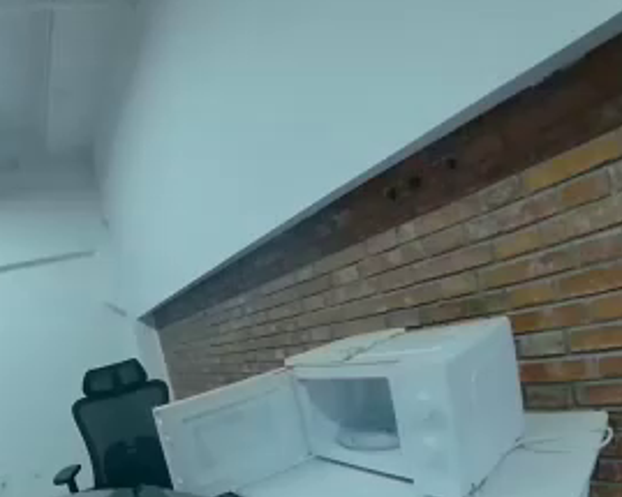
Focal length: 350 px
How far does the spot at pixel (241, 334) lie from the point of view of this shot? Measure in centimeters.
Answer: 177.9 cm
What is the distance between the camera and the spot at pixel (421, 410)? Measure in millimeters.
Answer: 595 mm
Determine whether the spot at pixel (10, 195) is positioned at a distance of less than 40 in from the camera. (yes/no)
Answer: no
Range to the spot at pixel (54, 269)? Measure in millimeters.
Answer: 2407 mm
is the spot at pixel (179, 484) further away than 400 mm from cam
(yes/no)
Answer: yes
